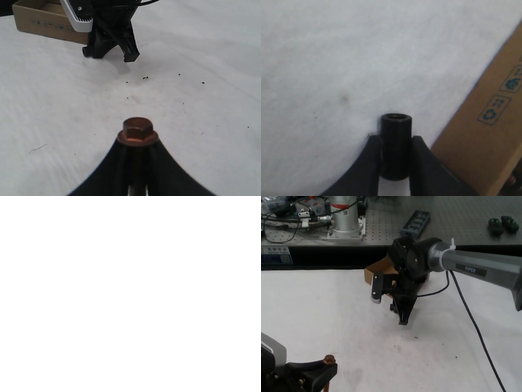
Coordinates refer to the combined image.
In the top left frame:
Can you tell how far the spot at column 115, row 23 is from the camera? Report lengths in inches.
Approx. 11.5 inches.

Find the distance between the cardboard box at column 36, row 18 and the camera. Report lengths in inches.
Approx. 15.7 inches.

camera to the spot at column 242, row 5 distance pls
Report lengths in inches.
Approx. 26.7 inches.

